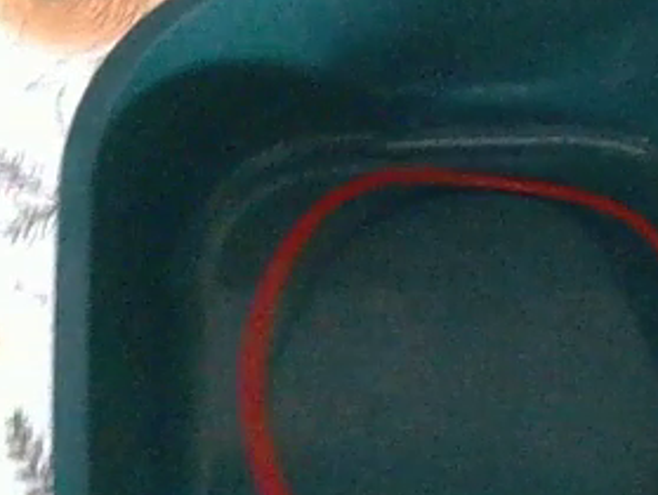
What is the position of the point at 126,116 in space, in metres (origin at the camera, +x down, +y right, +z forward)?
(-0.023, -0.035, 0.166)

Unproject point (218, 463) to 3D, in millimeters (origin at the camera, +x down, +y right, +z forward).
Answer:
(47, -24, 203)

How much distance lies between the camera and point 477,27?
192 millimetres

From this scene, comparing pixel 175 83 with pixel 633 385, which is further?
pixel 633 385

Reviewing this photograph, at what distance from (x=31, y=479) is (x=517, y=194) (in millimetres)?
129

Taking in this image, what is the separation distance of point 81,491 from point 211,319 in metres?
0.074

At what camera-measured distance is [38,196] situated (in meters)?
0.224

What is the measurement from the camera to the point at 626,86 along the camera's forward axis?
0.210 m

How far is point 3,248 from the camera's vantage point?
0.722 feet

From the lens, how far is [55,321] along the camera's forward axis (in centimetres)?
15.0

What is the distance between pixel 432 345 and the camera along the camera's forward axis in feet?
0.706

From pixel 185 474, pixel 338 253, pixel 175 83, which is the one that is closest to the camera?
pixel 175 83

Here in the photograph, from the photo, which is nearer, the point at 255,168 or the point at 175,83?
the point at 175,83

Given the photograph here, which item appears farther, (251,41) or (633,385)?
(633,385)

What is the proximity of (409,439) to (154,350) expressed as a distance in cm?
6.0

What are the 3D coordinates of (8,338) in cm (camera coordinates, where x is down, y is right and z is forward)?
(2.0, -7.1, 21.4)

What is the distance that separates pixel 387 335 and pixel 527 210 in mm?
48

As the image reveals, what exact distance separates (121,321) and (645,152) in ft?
0.450

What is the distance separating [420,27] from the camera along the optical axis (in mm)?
190

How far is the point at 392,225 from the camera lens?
223mm

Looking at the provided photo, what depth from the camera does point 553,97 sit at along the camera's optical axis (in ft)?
0.708

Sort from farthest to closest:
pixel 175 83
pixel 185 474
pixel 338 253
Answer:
pixel 338 253 > pixel 185 474 > pixel 175 83
